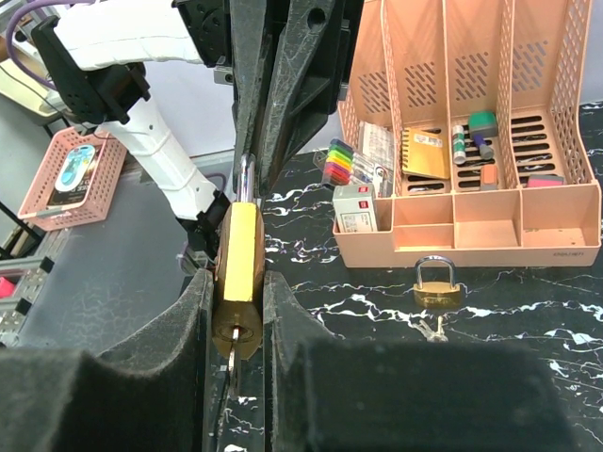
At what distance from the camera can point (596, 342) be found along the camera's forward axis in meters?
0.503

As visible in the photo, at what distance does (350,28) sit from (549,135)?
0.617 metres

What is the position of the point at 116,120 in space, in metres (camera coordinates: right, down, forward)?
(-0.227, -0.130, 0.481)

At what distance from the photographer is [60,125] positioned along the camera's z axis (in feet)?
8.376

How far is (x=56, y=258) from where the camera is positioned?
2.962ft

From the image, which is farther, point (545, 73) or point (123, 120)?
point (545, 73)

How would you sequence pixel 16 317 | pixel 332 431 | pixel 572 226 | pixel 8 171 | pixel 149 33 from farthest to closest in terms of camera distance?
pixel 8 171, pixel 16 317, pixel 572 226, pixel 149 33, pixel 332 431

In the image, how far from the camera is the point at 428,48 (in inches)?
26.92

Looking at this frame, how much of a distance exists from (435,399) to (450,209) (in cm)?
60.6

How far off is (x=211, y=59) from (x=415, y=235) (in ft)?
1.294

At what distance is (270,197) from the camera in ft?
2.684

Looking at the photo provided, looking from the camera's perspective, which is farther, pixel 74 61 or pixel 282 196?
pixel 282 196

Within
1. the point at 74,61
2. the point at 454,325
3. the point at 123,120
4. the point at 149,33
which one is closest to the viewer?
the point at 149,33

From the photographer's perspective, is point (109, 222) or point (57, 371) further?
point (109, 222)

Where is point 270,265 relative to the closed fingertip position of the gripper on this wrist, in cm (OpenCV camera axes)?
(-3.3, 4.9, 56.1)

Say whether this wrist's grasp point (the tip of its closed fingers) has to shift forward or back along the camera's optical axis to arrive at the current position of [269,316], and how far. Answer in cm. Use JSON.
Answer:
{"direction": "back", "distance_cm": 5.0}

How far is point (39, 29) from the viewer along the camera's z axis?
1.258 feet

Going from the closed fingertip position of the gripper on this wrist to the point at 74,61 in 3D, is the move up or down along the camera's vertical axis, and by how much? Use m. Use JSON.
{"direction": "up", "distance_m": 0.195}

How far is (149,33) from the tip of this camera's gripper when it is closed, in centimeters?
30.6

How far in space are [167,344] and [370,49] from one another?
711mm

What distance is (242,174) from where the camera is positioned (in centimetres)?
17.1

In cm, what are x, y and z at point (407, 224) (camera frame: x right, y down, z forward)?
(15.7, -0.2, 63.1)

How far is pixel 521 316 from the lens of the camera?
21.40 inches

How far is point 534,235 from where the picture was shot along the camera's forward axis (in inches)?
23.81

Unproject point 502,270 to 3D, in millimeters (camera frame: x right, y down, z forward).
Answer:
(276, 62, 589)

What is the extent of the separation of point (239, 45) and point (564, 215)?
0.553 m

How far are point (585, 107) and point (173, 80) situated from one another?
75.9 cm
